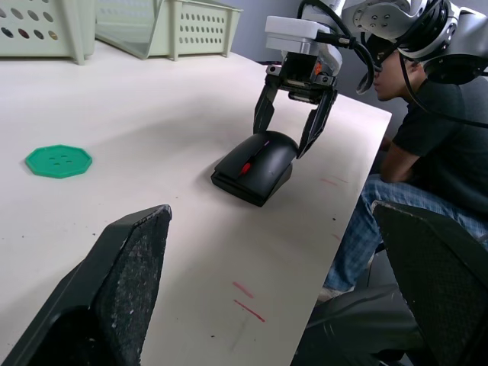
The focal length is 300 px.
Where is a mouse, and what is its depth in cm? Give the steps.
Location: (256, 168)
Edge pixels: (237, 146), (280, 187)
Apparent size = √((280 − 237)² + (187 − 146)²) = 59 px
Real size ≈ 5.7 cm
Distance = focal length × real size ÷ apparent size = 300 × 5.7 ÷ 59 = 29.0 cm
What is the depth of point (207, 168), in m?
0.296
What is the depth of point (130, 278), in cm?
6.9
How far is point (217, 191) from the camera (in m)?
0.267
